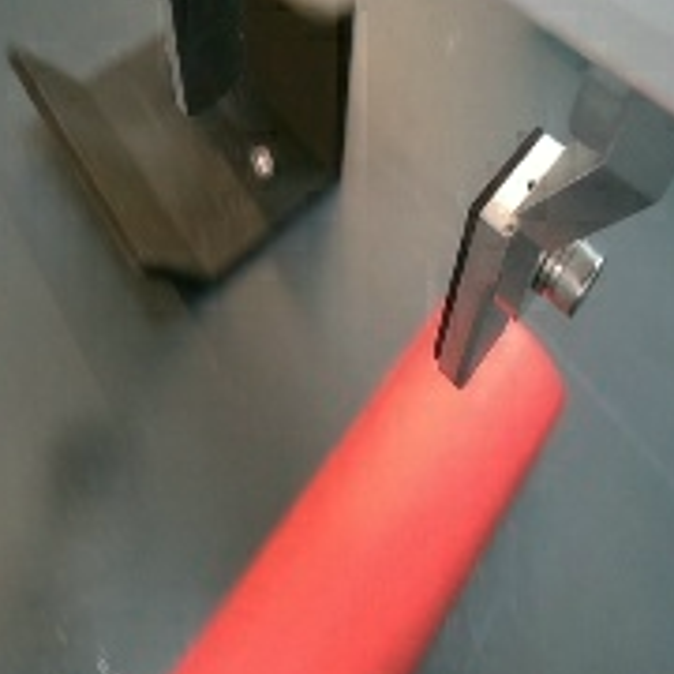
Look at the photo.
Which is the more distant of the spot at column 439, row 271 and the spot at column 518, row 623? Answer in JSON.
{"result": "spot at column 439, row 271"}
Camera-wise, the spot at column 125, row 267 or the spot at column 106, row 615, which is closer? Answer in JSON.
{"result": "spot at column 106, row 615"}
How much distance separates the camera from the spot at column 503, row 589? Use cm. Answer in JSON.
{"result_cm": 21.4}
